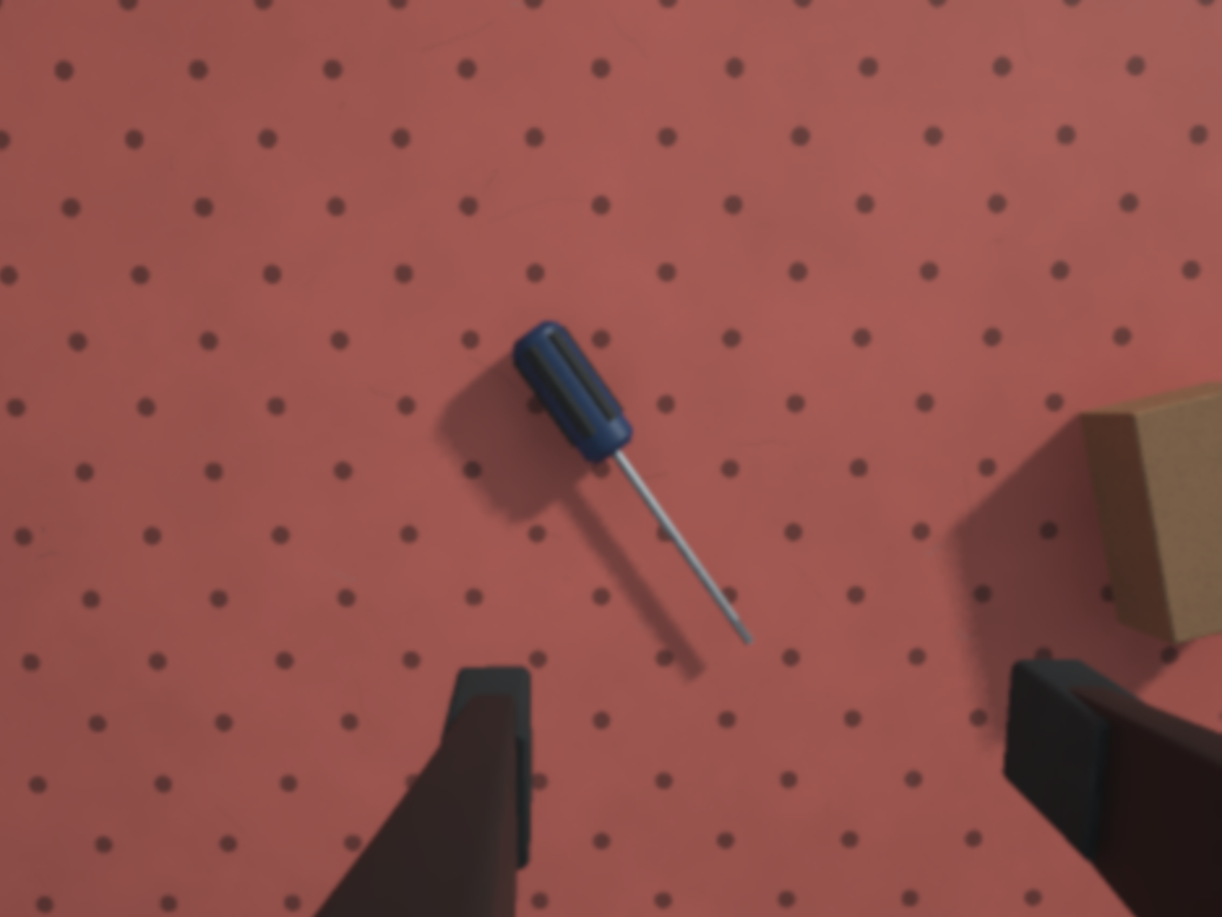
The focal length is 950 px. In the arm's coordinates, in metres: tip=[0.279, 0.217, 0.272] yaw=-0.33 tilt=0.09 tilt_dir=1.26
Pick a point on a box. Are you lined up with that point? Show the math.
Box: pixel (1160, 509)
Where the gripper would land: (629, 518)
Offset right in the image ≈ 0.173 m
Offset up in the image ≈ 0.004 m
Image right, in the arm's axes = (cos(yaw), sin(yaw)) = (cos(-0.33), sin(-0.33)) = (0.946, -0.324)
Image up, in the arm's axes = (-sin(yaw), cos(yaw)) = (0.324, 0.946)
Move = offset right × image right + offset up × image up = 0.173 × (0.946, -0.324) + 0.004 × (0.324, 0.946) = (0.165, -0.052) m
Target = tip + move = (0.279, 0.217) + (0.165, -0.052) = (0.444, 0.165) m
Length of the move = √(0.165² + (-0.052)²) = 0.173 m
Lined up (within 0.02 m)? 0.173 ≥ 0.02, so no
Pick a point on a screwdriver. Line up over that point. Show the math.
Screwdriver: pixel (595, 425)
Where the gripper would land: (629, 518)
Offset right in the image ≈ -0.014 m
Offset up in the image ≈ 0.034 m
Image right, in the arm's axes = (cos(yaw), sin(yaw)) = (cos(-0.33), sin(-0.33)) = (0.946, -0.324)
Image up, in the arm's axes = (-sin(yaw), cos(yaw)) = (0.324, 0.946)
Move = offset right × image right + offset up × image up = -0.014 × (0.946, -0.324) + 0.034 × (0.324, 0.946) = (-0.002, 0.037) m
Target = tip + move = (0.279, 0.217) + (-0.002, 0.037) = (0.277, 0.254) m
Length of the move = √((-0.002)² + 0.037²) = 0.037 m
Lined up to begin with (within 0.02 m)? 0.037 ≥ 0.02, so no
